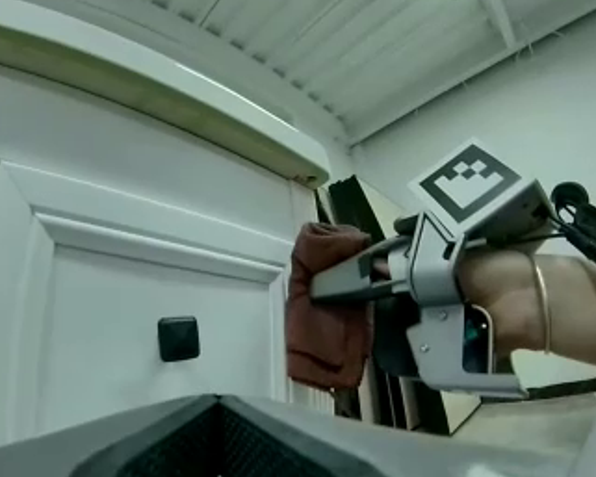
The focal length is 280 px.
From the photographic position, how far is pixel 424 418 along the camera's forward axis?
152.7 centimetres

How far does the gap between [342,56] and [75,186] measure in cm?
275.8

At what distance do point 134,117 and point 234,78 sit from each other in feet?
7.341

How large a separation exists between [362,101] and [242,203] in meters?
3.008

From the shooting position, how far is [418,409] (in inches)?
61.69

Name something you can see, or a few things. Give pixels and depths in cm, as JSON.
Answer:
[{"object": "cloth", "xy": [323, 316], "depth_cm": 24.8}, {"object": "drawer knob", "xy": [179, 336], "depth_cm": 17.0}]

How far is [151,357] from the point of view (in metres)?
0.167

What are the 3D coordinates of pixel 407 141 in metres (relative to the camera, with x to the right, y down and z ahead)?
(1.132, -0.963, 2.853)

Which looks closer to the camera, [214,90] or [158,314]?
[158,314]

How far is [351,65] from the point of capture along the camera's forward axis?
2.441 m

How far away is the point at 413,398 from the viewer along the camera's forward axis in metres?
1.608

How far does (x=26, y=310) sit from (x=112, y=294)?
0.058 meters

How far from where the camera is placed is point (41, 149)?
5.61 inches

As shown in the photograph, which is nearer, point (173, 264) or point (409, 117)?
point (173, 264)

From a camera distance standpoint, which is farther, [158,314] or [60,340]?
[158,314]

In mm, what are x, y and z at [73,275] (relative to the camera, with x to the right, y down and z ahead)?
(-142, 23, 140)

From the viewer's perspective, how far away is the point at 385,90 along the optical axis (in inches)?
107.56

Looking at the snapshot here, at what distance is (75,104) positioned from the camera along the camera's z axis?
0.172 meters
